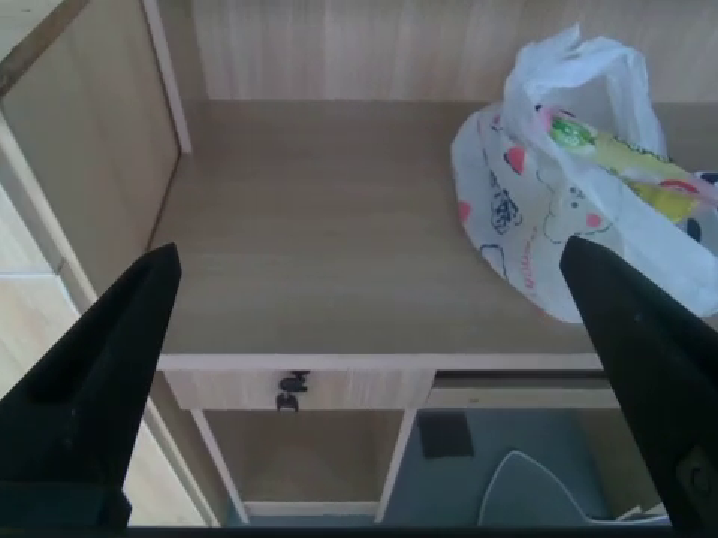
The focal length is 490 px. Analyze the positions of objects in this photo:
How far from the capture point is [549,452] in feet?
3.371

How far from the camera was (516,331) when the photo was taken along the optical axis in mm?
475

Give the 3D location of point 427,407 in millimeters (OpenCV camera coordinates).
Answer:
(75, 155, 552)

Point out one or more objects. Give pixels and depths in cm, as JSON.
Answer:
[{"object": "bag", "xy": [578, 195], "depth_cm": 39.8}]

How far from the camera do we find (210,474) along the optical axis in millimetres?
739

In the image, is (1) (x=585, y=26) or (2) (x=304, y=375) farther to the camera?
(1) (x=585, y=26)

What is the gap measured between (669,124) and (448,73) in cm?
32.4

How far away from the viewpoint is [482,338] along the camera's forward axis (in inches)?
18.33

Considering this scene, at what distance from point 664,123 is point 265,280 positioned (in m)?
0.607

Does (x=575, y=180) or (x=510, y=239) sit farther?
(x=510, y=239)

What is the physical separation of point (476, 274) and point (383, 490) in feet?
1.512

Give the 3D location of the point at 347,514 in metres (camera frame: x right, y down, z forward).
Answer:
(-0.021, 0.456, 0.900)

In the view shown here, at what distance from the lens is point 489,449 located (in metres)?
1.018

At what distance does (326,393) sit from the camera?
508mm

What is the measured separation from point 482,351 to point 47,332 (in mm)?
382

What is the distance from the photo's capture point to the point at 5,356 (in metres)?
0.417

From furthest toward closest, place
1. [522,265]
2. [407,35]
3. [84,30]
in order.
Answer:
1. [407,35]
2. [522,265]
3. [84,30]

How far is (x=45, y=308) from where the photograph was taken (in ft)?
1.226
